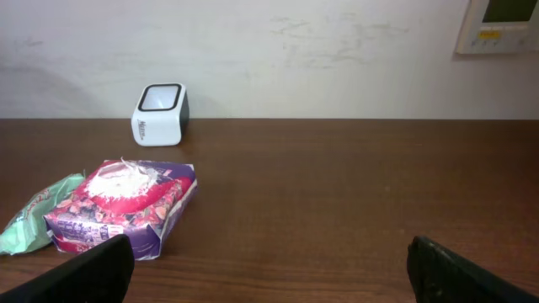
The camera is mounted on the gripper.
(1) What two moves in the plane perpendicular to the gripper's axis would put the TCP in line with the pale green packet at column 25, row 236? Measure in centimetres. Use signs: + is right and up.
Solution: (-25.3, -12.8)
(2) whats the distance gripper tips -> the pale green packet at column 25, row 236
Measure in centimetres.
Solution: 31.8
